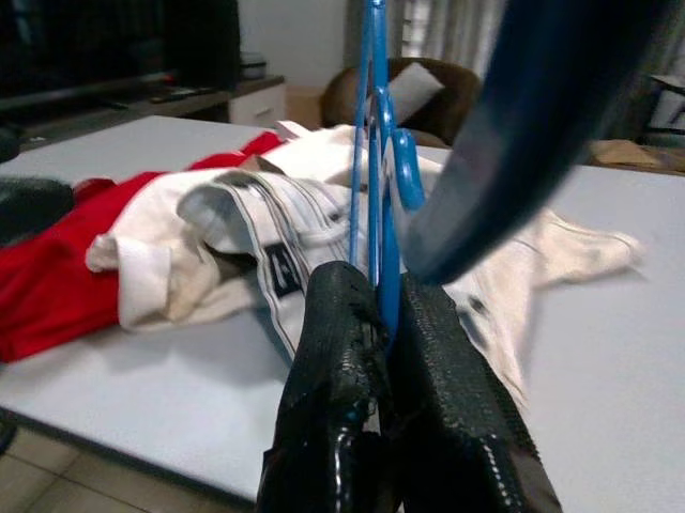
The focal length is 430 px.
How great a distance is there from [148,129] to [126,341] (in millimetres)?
618

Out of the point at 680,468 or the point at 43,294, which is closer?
the point at 680,468

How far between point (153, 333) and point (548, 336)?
0.926ft

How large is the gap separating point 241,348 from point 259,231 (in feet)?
0.307

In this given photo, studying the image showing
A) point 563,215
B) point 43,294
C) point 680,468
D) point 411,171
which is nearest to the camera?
point 411,171

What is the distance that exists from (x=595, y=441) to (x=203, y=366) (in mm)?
241

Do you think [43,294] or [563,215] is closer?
[43,294]

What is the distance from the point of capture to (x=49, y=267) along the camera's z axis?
0.309 meters

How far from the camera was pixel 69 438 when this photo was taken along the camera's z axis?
0.834 feet

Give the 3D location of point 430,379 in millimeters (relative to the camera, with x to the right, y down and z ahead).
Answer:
(13, 18, 61)

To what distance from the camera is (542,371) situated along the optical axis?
0.271 metres

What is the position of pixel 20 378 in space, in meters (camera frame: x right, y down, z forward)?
(-0.204, 0.081, 0.280)

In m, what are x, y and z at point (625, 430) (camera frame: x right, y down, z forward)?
(0.157, 0.097, 0.238)

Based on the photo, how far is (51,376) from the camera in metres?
0.283

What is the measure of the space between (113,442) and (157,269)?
0.349ft

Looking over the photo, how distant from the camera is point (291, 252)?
0.928 ft

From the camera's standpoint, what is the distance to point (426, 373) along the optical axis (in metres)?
0.062

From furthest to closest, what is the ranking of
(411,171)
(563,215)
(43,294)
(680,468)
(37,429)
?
(563,215), (43,294), (37,429), (680,468), (411,171)

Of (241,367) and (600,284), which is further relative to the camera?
(600,284)

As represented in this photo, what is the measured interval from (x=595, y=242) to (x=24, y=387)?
44.7 centimetres

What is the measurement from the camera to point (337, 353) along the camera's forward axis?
6.1 cm

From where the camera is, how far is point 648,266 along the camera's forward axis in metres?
0.383

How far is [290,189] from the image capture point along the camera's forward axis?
29.7 centimetres
